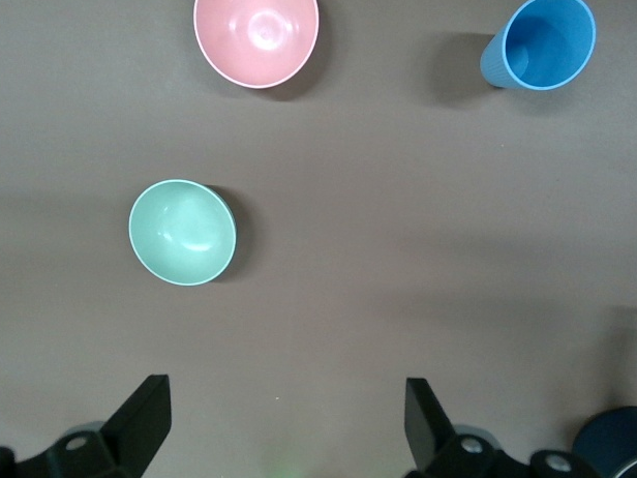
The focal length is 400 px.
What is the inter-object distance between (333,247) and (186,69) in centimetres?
29.2

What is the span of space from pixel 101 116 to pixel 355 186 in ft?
1.12

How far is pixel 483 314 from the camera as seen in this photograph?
553 millimetres

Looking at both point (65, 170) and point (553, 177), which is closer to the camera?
point (553, 177)

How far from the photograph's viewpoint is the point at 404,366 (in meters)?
0.58

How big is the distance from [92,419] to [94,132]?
0.46 m

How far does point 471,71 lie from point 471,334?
0.35 meters

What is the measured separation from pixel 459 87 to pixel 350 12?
0.514ft

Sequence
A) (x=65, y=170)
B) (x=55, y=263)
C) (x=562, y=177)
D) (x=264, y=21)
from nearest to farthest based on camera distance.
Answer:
(x=264, y=21)
(x=562, y=177)
(x=65, y=170)
(x=55, y=263)

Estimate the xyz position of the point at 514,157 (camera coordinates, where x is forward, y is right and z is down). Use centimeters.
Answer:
(49.7, 24.4, -10.1)

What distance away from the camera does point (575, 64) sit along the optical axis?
0.38 m

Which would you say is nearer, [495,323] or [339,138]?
[339,138]

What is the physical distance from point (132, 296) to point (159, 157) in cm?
20.8

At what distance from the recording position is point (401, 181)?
20.18 inches

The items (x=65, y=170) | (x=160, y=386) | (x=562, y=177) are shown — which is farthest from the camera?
(x=65, y=170)

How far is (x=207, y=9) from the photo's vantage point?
438 millimetres

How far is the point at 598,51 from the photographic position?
0.46 m

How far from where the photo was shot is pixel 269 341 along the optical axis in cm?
58.5

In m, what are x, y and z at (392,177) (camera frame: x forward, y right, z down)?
(0.512, 0.094, -0.079)

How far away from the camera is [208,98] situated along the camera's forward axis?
501mm

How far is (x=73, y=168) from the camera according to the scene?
1.756ft

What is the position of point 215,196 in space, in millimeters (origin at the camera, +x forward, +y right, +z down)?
(487, -125, -52)

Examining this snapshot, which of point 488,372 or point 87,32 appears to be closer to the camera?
point 87,32
